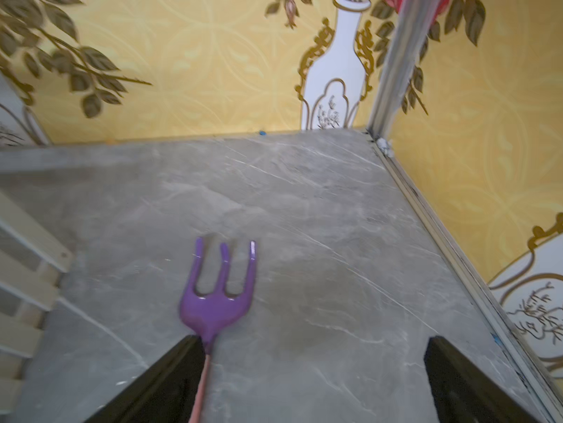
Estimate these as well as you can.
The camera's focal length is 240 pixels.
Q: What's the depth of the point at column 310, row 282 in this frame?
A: 11.3 inches
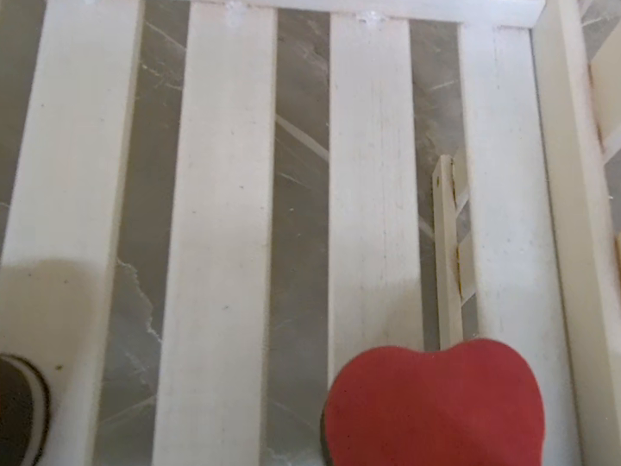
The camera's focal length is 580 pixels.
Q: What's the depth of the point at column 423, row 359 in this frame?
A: 3.8 inches
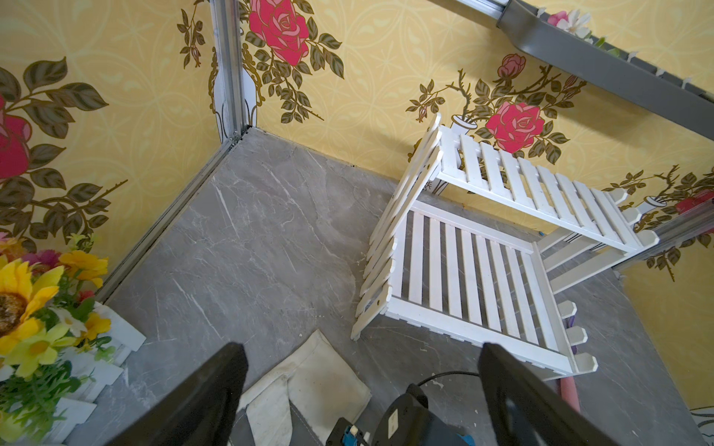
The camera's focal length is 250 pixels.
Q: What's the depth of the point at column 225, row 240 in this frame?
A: 18.2 inches
